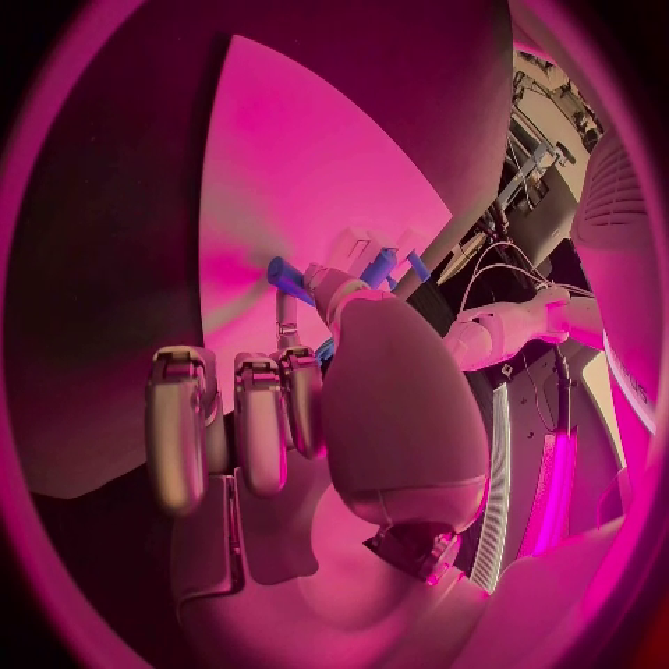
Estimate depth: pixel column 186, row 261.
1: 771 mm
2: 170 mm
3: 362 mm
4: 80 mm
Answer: 4
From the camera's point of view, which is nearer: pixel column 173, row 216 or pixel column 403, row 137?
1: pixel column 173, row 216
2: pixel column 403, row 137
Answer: 1
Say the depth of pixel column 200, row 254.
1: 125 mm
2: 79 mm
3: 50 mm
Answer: 2
